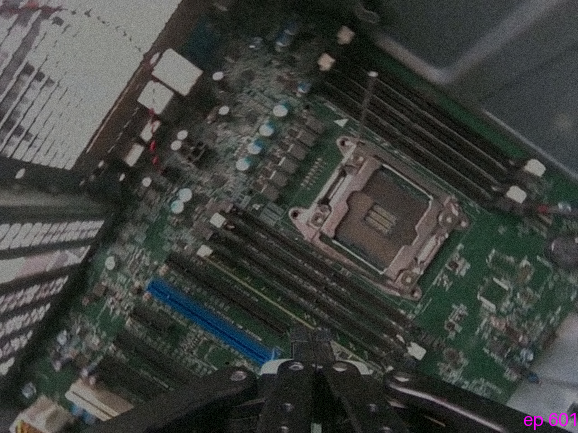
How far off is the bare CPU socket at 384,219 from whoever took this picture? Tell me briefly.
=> About 23.2 centimeters.
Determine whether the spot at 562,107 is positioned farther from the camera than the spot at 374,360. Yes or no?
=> no
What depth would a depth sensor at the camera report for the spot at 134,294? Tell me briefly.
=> 22.9 centimeters, roughly.
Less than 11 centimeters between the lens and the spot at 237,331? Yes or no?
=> no
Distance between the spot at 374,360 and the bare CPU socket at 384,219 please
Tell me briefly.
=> Looks like 9.3 centimeters.
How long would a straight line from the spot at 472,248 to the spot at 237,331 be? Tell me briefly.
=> Roughly 16.5 centimeters in a straight line.
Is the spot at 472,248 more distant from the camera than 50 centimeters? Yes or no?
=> no
